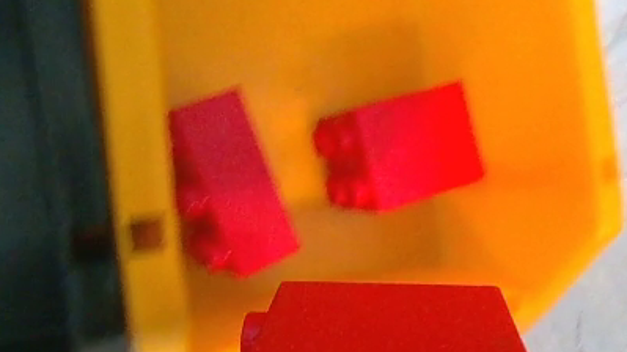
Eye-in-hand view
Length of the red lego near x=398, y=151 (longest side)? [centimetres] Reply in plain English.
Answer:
I'd guess 5 cm.
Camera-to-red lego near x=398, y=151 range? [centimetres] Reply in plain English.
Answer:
Depth: 18 cm.
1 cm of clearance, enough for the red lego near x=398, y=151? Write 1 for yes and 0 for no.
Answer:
0
